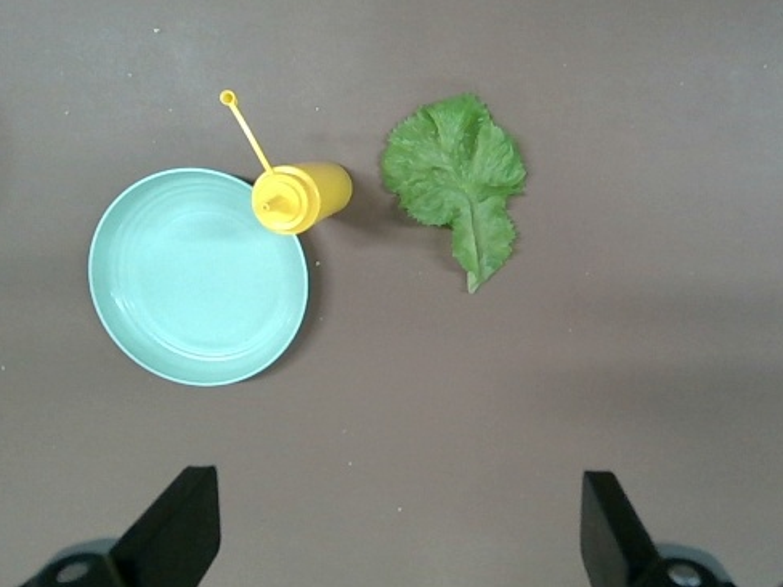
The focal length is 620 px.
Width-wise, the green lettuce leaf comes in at 142 millimeters.
